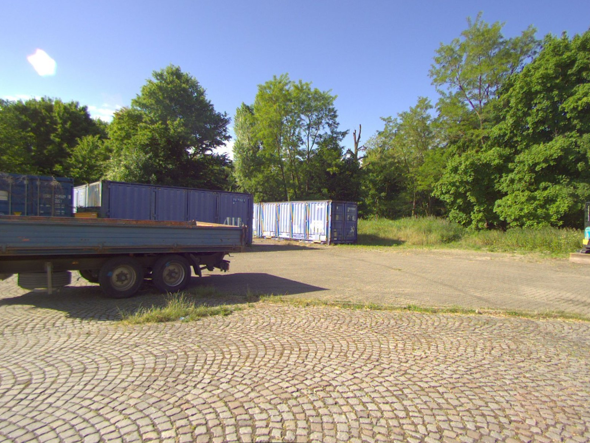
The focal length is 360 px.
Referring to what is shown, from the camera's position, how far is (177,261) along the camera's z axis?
7298 mm

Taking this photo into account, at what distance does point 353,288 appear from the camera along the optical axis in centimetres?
809

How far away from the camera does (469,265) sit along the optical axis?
493 inches

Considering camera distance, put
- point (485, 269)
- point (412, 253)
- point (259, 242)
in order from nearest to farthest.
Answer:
point (485, 269) → point (412, 253) → point (259, 242)

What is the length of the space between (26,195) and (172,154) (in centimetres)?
1949

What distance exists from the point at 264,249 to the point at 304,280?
6937mm

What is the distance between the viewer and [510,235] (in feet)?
69.3

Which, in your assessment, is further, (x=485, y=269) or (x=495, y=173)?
(x=495, y=173)

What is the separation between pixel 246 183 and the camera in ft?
239

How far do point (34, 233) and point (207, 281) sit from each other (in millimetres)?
3568

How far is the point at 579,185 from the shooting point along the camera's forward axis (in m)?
24.1

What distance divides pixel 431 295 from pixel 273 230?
18728 millimetres

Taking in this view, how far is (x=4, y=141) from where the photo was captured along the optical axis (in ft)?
104

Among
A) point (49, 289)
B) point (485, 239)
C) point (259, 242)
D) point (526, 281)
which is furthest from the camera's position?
point (485, 239)

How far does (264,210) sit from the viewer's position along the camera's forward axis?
26697 millimetres

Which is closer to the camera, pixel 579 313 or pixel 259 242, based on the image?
pixel 579 313

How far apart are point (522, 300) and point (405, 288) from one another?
7.30ft

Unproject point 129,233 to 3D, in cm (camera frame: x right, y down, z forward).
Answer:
(-305, 22, 653)

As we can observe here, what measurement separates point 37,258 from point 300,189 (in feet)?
119

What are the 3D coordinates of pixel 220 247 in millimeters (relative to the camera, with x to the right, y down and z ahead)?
(-1623, 547, 7808)

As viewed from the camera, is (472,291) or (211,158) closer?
(472,291)

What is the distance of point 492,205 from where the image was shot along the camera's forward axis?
28253mm

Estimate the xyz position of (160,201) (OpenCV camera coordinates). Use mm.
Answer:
(-5726, -805, 15118)
